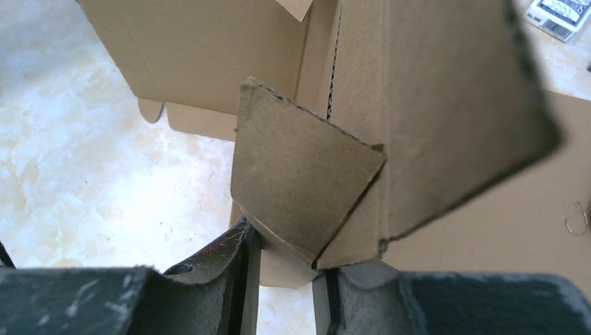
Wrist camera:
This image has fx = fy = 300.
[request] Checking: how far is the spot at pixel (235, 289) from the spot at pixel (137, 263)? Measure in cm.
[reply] Roughly 22.5 cm
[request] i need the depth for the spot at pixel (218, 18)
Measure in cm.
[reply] Roughly 19.6 cm
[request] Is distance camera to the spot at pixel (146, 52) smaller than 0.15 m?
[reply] No
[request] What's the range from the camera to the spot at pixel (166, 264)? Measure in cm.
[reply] Roughly 25.5 cm
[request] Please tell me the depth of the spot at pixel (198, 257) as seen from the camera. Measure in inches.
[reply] Roughly 3.3 in
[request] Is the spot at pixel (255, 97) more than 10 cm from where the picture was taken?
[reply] No
